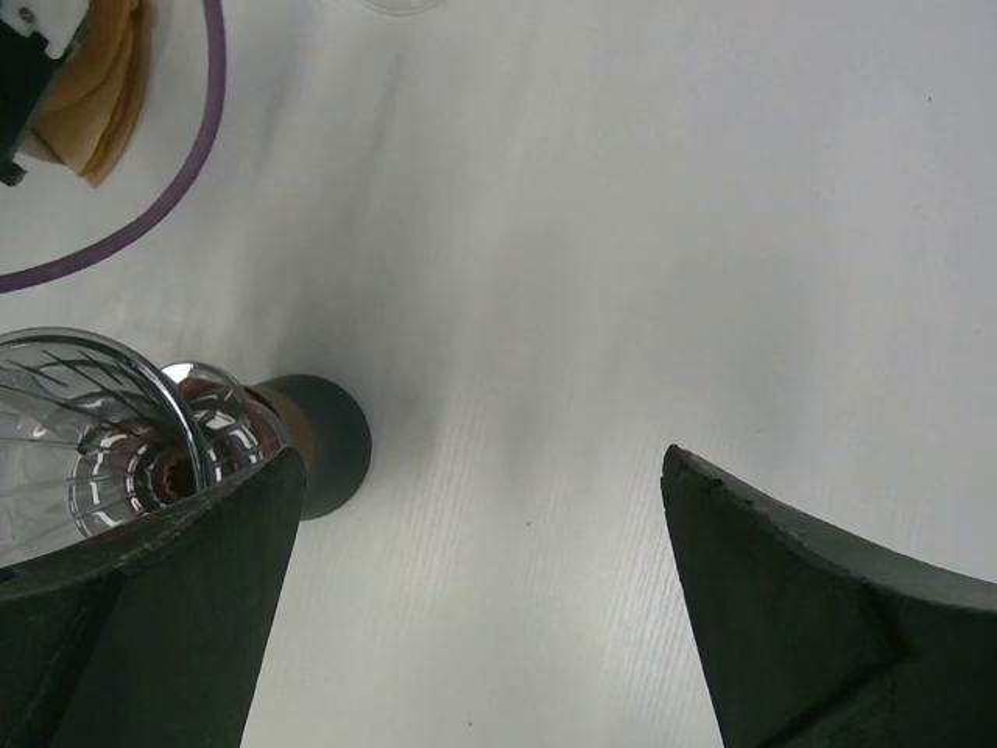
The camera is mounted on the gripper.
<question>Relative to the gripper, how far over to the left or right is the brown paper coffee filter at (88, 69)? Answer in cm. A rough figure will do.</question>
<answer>25 left</answer>
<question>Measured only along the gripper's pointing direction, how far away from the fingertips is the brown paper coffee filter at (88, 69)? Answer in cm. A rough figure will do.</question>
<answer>31</answer>
